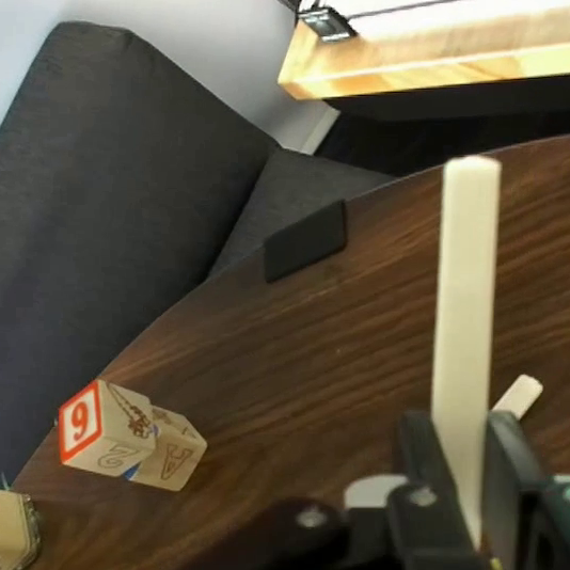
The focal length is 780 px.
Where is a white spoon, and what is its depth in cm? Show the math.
Pixel: (465, 332)
Endpoints: (434, 348), (491, 351)
Apparent span = √((491 − 434)² + (351 − 348)²) = 57 px
Physical span ≈ 1.2 cm
Depth = focal length × physical span ÷ apparent span = 780 × 1.2 ÷ 57 = 16.4 cm
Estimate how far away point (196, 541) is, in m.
0.367
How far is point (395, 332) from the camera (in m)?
0.330
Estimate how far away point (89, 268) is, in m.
1.366
